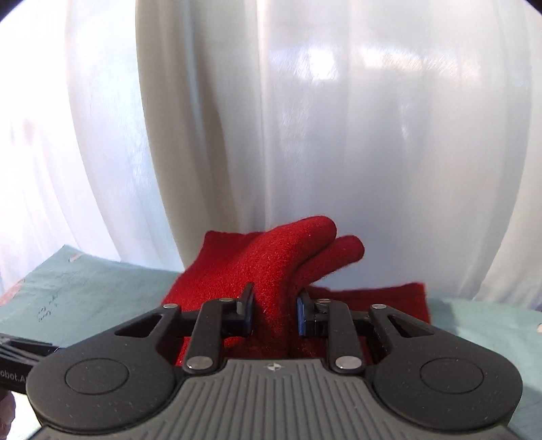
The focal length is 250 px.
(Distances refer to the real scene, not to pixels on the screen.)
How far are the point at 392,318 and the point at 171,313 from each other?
8.0 centimetres

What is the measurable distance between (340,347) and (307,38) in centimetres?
31.2

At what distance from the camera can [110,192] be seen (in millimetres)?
426

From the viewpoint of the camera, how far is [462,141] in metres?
0.23

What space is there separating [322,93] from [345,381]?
0.29 metres

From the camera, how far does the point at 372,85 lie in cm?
24.3

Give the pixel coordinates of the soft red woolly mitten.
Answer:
(271, 267)

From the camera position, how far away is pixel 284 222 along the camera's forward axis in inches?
14.45

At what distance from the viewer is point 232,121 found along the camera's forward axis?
31.1cm

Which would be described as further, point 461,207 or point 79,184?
point 79,184

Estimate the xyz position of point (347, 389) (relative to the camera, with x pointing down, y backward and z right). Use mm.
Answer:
(36, -47, 17)

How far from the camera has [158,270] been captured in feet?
1.40

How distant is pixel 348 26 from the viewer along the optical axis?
0.21 metres

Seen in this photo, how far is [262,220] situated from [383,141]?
0.20 meters

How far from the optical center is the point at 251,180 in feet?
1.15

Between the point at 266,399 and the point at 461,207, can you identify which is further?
the point at 461,207

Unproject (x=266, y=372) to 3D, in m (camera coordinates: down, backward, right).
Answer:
(0.034, -0.054, -0.002)

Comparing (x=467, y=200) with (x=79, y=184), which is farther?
(x=79, y=184)
